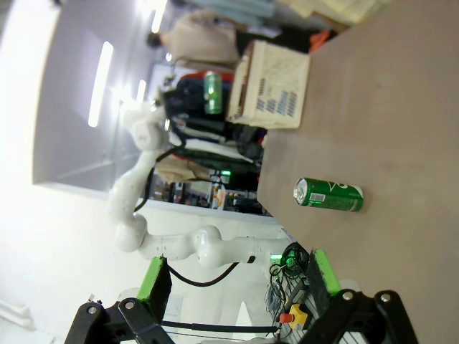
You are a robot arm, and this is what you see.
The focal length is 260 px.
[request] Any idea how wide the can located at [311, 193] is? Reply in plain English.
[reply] My estimate is 4.7cm.
